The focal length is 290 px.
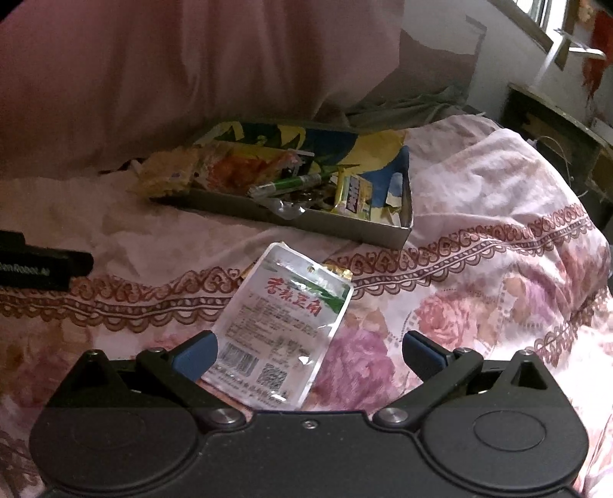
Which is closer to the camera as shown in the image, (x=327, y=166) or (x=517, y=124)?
(x=327, y=166)

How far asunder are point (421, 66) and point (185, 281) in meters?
0.730

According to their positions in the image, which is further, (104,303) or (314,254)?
(314,254)

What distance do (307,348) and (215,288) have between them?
0.103m

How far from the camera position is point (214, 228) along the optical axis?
0.988ft

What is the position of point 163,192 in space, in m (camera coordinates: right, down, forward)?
(-0.176, -0.086, 0.304)

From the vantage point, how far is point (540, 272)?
0.304m

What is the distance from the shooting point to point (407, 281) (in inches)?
12.69

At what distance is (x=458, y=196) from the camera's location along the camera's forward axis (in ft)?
1.235

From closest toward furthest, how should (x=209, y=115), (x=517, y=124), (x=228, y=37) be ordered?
(x=228, y=37), (x=209, y=115), (x=517, y=124)

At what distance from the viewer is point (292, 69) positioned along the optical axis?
0.429m

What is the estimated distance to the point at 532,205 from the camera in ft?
1.213

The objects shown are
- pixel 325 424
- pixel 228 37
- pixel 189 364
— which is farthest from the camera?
pixel 228 37

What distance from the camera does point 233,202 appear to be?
12.81 inches

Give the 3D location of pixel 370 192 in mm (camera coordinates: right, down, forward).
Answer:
(83, -98, 377)

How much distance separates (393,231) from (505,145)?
1.128 feet

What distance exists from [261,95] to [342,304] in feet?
1.395

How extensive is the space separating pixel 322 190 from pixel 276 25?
0.307 meters

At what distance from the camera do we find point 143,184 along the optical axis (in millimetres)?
296

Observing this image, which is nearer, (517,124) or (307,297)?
(307,297)

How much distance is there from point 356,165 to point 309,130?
120 mm

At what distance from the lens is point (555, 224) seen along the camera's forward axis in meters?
0.346

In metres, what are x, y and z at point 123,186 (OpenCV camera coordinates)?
(-0.270, -0.113, 0.342)
